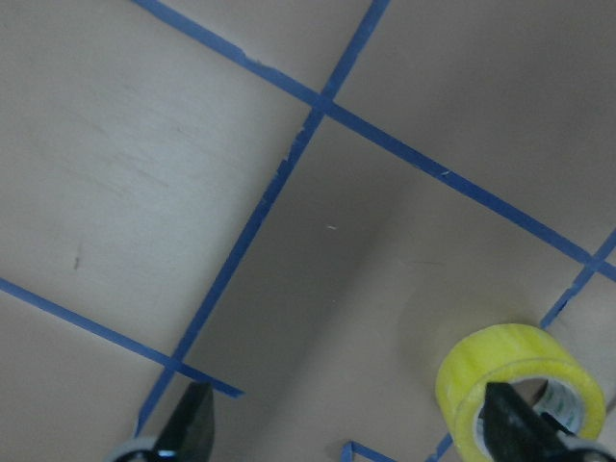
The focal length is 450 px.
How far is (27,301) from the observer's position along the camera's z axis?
0.371 meters

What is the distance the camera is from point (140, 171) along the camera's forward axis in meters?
0.337

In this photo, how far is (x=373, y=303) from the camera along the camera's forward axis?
374 millimetres

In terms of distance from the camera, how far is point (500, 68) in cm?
31.4

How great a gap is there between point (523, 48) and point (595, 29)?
0.162 feet

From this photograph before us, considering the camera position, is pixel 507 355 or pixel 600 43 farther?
pixel 507 355

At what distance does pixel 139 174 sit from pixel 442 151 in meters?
0.227

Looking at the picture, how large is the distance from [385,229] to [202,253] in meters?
0.146

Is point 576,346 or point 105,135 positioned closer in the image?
point 105,135

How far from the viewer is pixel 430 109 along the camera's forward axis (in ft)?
1.060

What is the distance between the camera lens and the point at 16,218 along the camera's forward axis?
0.348 metres

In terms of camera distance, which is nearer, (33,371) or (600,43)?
(600,43)

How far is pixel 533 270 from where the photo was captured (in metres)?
0.365

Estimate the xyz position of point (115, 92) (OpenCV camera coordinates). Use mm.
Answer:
(-142, -97, 319)

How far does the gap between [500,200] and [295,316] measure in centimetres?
18.7

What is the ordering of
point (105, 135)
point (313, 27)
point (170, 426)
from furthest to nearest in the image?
point (105, 135)
point (313, 27)
point (170, 426)

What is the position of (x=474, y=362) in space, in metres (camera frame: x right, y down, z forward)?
(0.127, 0.106, 0.360)

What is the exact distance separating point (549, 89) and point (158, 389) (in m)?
0.397

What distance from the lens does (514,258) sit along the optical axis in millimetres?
362

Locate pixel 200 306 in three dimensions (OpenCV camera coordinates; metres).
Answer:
(-0.096, 0.064, 0.374)

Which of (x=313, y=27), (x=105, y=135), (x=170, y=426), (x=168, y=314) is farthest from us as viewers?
(x=168, y=314)

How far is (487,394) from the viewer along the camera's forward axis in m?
0.138

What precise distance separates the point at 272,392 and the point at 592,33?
0.373 m
